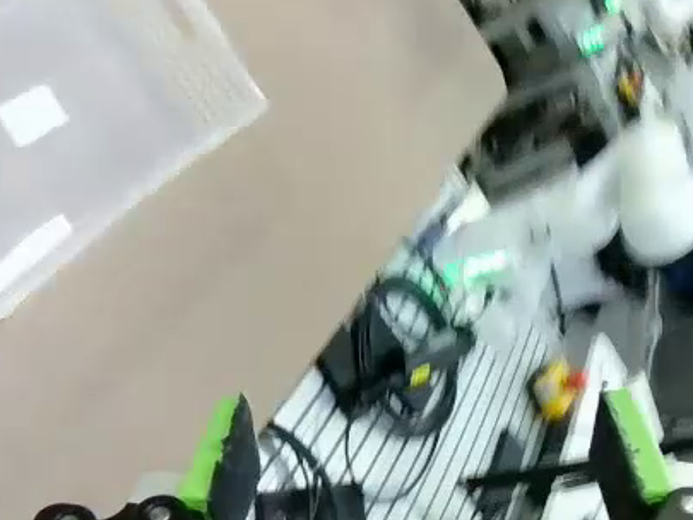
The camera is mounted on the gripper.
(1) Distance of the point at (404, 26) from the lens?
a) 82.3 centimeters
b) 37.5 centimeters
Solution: a
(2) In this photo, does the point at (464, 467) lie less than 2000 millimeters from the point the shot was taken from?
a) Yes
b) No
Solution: a
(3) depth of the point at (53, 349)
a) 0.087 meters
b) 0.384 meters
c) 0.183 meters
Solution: b
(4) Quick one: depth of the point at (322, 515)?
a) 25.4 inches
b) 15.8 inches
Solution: a
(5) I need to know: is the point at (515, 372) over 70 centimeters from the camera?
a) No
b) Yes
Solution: b
